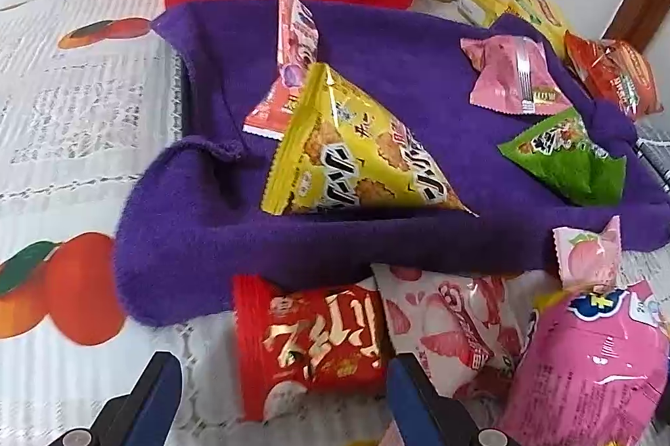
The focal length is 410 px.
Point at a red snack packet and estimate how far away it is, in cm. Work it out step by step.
Location: (303, 341)
Edge pixels: (237, 349), (385, 336)
Size in pixels = √((385 − 237)² + (349 − 336)²) = 149 px
Real size ≈ 5.5 cm
Distance = focal length × real size ÷ size in pixels = 410 × 5.5 ÷ 149 = 15.1 cm
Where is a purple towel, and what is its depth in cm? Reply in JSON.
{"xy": [194, 225], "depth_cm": 13.7}
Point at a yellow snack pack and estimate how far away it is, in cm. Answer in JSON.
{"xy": [343, 151], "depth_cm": 15.4}
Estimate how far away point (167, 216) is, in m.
0.138
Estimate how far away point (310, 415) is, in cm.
14.4
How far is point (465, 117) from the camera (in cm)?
25.0
